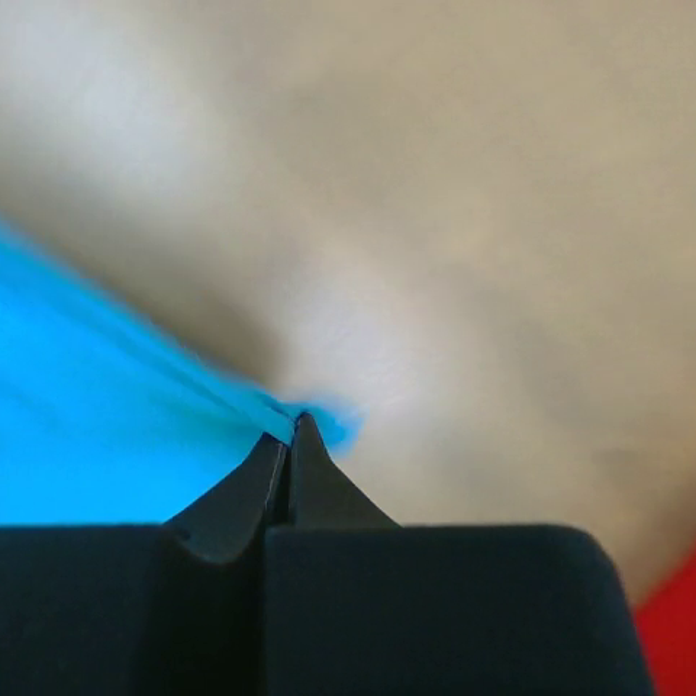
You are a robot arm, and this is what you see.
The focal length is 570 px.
the teal cloth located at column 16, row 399 left-right relation to gripper: left
sensor-to-teal cloth distance: 9.6 inches
